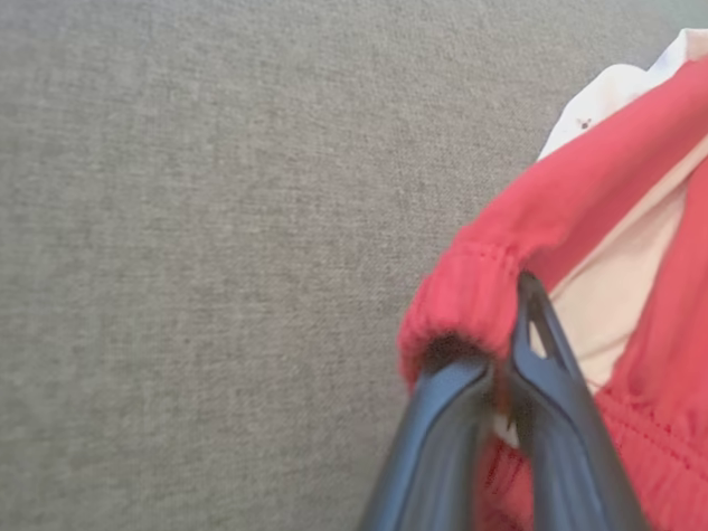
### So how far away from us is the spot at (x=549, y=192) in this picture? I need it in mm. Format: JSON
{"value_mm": 127}

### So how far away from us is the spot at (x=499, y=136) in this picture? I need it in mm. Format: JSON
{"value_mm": 189}

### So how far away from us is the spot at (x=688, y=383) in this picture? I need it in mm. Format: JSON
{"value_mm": 135}

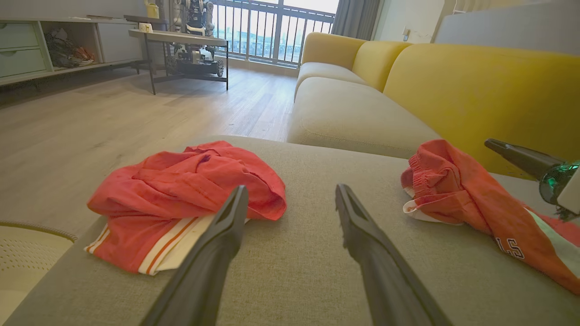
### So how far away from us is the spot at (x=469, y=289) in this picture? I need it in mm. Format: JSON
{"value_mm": 229}

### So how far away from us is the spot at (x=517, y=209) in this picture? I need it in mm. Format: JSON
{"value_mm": 274}

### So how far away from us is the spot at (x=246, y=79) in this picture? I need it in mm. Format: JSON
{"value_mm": 2584}

